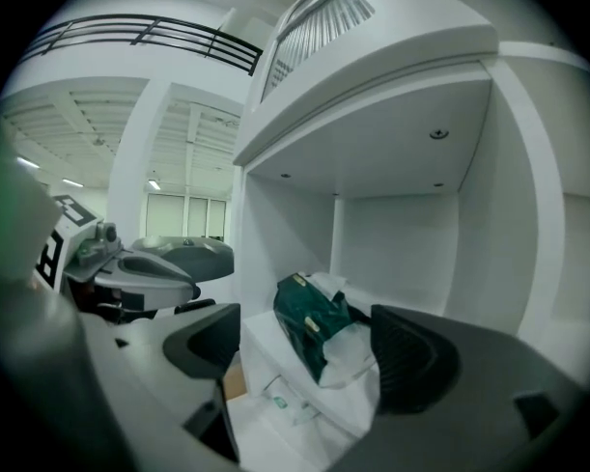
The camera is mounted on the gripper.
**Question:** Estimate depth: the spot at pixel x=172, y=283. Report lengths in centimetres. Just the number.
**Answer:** 11.6

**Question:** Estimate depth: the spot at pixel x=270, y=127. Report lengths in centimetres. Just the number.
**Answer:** 12.6

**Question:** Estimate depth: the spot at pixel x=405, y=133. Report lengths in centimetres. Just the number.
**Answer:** 8.0

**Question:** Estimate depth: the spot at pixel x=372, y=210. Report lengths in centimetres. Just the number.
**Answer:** 28.5

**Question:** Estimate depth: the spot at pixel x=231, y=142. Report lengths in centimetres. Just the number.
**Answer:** 210.6

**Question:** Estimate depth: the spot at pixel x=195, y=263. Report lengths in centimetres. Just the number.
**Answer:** 46.7

